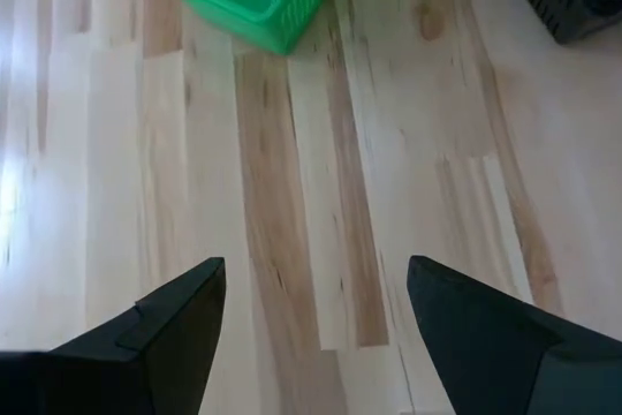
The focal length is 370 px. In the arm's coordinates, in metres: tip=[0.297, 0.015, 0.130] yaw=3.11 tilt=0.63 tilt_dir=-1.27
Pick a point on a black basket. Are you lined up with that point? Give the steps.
Black basket: at (574, 17)
Spot straight below the gripper: (354, 290)
Error right in the picture ≈ 0.142 m
Error up in the picture ≈ 0.162 m
Picture right, in the arm's axes = (cos(yaw), sin(yaw)) = (cos(3.11), sin(3.11)) = (-1.000, 0.032)
Picture up, in the arm's axes = (-sin(yaw), cos(yaw)) = (-0.032, -1.000)
Move = error right * picture right + error up * picture up = 0.142 * (-1.000, 0.032) + 0.162 * (-0.032, -1.000) = (-0.147, -0.157) m
Goal = tip + move = (0.297, 0.015) + (-0.147, -0.157) = (0.150, -0.142) m
Distance to move = sqrt((-0.147)^2 + (-0.157)^2) = 0.215 m
Lined up (within 0.02 m)? 0.215 >= 0.02, so no
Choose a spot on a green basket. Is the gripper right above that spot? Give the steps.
Green basket: at (268, 22)
Spot straight below the gripper: (354, 290)
Error right in the picture ≈ -0.044 m
Error up in the picture ≈ 0.170 m
Picture right, in the arm's axes = (cos(yaw), sin(yaw)) = (cos(3.11), sin(3.11)) = (-1.000, 0.032)
Picture up, in the arm's axes = (-sin(yaw), cos(yaw)) = (-0.032, -1.000)
Move = error right * picture right + error up * picture up = -0.044 * (-1.000, 0.032) + 0.170 * (-0.032, -1.000) = (0.039, -0.171) m
Goal = tip + move = (0.297, 0.015) + (0.039, -0.171) = (0.336, -0.156) m
Distance to move = sqrt(0.039^2 + (-0.171)^2) = 0.175 m
Lined up (within 0.02 m)? 0.175 >= 0.02, so no
